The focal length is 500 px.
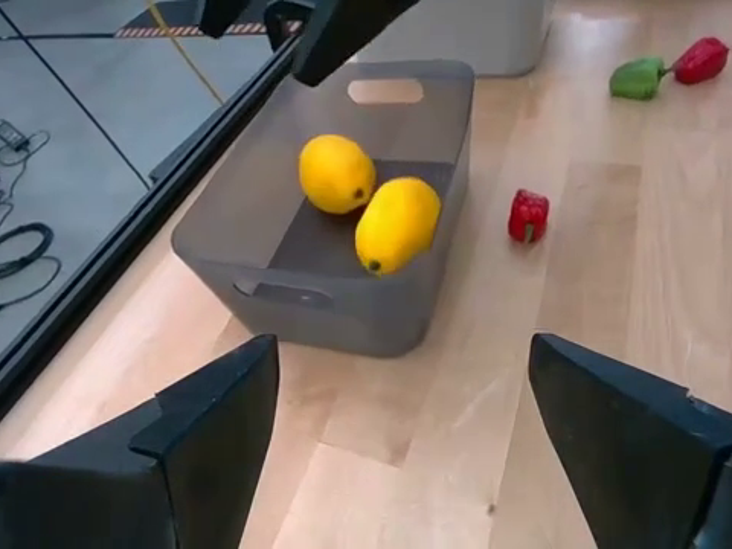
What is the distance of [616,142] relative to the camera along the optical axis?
1.209ft

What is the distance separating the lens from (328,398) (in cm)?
27.8

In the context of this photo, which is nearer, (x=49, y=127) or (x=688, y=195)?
(x=688, y=195)

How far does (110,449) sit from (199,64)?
9.880 ft

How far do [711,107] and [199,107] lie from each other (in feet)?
7.549

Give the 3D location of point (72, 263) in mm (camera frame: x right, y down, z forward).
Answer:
(-1030, -40, 1714)

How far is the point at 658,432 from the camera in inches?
2.64

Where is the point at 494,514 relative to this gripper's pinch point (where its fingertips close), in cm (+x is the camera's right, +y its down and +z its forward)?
(5.0, 8.9, 11.4)

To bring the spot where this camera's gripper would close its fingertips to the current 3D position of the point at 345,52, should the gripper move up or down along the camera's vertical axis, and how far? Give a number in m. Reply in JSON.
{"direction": "up", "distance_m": 0.103}

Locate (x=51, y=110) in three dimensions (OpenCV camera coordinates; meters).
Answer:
(-1.685, -0.877, 2.612)

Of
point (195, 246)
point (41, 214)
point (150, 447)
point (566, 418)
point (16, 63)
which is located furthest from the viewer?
point (16, 63)

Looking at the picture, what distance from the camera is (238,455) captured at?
3.20 inches

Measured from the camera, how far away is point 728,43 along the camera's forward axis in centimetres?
42.1

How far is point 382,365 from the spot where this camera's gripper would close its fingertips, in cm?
17.9

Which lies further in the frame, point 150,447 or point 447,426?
point 447,426

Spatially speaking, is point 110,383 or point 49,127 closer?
point 110,383

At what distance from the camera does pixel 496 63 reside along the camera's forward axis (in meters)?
0.445

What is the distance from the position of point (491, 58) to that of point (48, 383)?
43.5 centimetres

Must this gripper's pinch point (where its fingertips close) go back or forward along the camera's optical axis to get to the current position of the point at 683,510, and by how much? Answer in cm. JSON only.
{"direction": "back", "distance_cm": 4.6}

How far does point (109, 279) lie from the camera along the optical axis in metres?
0.371

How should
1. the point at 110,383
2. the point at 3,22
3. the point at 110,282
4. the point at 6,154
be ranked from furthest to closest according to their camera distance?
the point at 3,22
the point at 6,154
the point at 110,282
the point at 110,383

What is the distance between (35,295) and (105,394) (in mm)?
1621

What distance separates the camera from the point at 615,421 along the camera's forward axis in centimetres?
7.6

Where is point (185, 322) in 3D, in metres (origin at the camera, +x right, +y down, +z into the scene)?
(-0.123, 0.033, 0.335)

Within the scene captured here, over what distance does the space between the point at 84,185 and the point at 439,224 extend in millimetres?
2168

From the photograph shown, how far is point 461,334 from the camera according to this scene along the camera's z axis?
288mm

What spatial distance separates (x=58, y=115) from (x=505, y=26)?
281.6 cm
